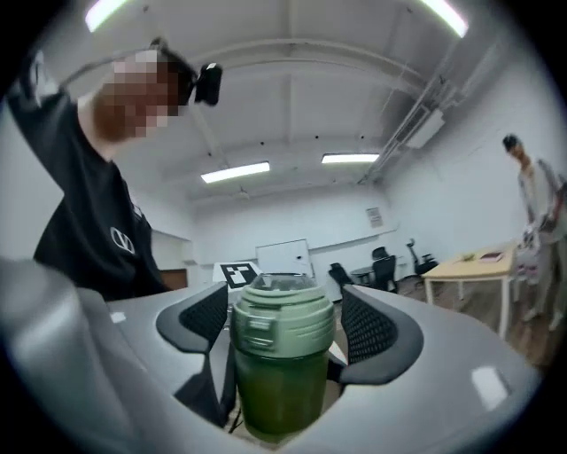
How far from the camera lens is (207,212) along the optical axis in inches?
142.78

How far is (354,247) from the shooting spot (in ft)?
10.68

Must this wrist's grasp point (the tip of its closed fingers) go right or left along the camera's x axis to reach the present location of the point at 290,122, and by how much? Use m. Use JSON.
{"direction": "right", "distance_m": 0.145}

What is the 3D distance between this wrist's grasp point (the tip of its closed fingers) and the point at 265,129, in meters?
2.66

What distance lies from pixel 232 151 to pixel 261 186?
4.002 ft

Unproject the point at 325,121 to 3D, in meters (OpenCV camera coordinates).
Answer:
(0.802, -1.847, 2.056)

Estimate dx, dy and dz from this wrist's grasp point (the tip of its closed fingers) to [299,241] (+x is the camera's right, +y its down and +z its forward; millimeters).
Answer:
(435, 439, 3053)

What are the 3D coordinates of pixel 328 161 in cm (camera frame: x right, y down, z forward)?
(84.4, -108.6, 225.0)

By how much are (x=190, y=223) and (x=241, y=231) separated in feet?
4.91

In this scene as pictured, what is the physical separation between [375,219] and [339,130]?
8.535 ft

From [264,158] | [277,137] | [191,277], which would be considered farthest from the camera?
[191,277]

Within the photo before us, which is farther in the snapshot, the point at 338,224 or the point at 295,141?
the point at 338,224

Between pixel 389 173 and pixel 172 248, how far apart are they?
6.35 metres

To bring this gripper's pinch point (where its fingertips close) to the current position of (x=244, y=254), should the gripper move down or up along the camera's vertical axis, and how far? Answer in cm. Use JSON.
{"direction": "down", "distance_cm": 81.1}

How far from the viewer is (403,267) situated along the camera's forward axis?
2.92 meters

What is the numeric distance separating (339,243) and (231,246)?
282.9 centimetres

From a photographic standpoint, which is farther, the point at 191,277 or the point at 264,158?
the point at 191,277

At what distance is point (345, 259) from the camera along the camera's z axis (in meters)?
3.19

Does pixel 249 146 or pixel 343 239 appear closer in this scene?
pixel 249 146

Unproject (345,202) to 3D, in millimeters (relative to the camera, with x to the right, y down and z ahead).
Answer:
(1821, -530, 3568)

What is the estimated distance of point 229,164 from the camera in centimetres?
266.3

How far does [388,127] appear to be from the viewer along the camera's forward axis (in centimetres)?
208.7

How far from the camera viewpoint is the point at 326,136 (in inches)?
93.50

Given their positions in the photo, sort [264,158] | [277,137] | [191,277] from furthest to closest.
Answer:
[191,277]
[264,158]
[277,137]

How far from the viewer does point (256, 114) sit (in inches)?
72.42

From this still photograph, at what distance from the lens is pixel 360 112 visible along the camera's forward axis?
184.8cm

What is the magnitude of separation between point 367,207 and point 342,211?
32.73 inches
